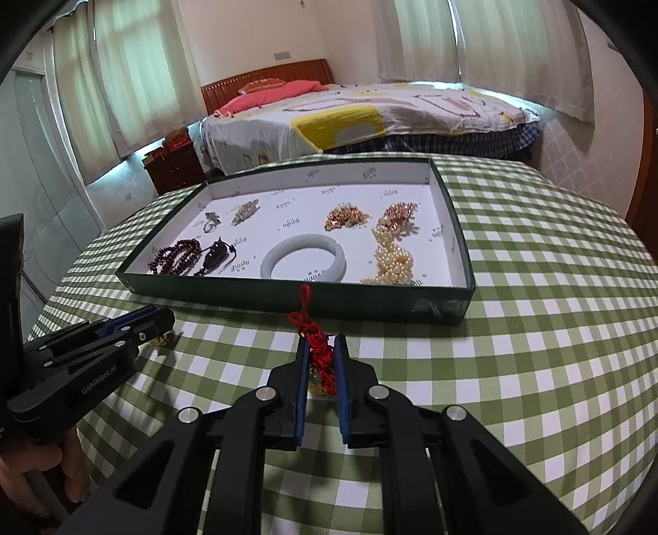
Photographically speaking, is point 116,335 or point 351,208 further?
point 351,208

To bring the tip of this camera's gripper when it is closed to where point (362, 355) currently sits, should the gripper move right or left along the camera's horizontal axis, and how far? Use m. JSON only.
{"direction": "right", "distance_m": 0.024}

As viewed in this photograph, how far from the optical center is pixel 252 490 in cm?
3.9

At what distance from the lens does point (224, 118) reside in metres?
1.455

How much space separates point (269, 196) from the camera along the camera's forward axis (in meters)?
0.322

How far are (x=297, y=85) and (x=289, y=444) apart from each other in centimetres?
238.2

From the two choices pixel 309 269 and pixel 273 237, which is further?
pixel 273 237

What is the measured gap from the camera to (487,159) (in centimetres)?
37.9

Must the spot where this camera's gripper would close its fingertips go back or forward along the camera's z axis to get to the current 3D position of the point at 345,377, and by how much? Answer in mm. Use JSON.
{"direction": "back", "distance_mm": 45}

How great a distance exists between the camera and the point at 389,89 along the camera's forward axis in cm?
99.5

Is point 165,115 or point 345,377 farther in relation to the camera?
point 165,115

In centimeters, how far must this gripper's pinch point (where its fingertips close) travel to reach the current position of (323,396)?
2.7

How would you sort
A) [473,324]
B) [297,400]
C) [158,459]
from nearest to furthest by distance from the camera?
[158,459] → [297,400] → [473,324]

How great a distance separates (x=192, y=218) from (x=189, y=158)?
190.8 centimetres

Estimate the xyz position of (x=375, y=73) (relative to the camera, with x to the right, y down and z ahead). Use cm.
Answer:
(49.5, -186.0, 161.8)

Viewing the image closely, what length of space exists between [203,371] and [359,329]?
0.365 ft

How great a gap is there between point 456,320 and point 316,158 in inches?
15.89

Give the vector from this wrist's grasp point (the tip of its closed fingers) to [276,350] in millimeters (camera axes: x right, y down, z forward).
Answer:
(-29, 7, 29)

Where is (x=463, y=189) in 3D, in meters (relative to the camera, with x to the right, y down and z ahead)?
(0.176, -0.116, 0.258)

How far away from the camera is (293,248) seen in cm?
22.4

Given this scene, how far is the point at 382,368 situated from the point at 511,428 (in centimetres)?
8.7

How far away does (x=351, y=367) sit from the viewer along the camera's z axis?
0.297 ft

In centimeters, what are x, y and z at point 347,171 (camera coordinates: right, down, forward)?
(3.5, -14.0, 29.4)

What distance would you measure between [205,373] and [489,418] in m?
0.179

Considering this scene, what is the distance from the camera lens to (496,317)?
0.140 m

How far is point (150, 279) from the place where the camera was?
7.59 inches

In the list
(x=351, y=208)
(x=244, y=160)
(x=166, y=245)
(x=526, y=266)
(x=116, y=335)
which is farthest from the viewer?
(x=244, y=160)
